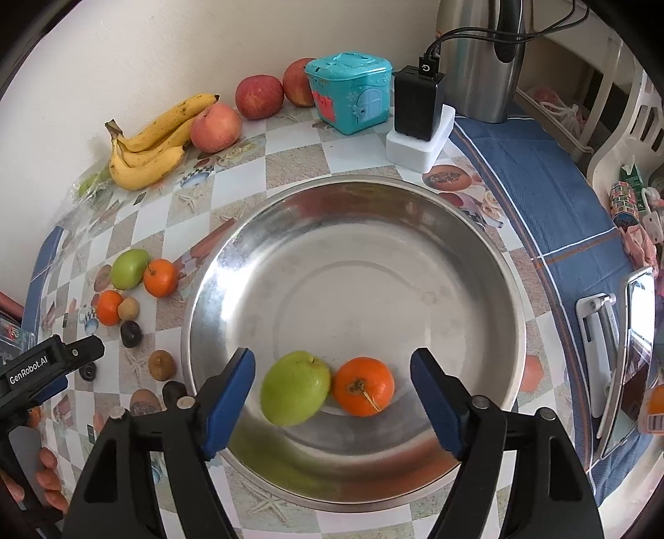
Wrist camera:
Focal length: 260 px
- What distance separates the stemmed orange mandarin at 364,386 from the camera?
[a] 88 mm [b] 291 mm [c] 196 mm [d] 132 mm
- d
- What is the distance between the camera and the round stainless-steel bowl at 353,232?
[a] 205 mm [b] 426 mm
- a
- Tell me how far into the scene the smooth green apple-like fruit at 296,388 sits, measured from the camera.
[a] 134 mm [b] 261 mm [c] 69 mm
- a
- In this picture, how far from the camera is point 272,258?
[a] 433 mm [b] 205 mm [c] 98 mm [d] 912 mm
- b
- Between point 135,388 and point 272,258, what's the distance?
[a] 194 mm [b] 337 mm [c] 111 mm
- a
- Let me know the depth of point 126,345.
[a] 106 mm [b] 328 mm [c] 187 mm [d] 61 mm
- c
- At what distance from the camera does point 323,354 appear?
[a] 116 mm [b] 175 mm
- b
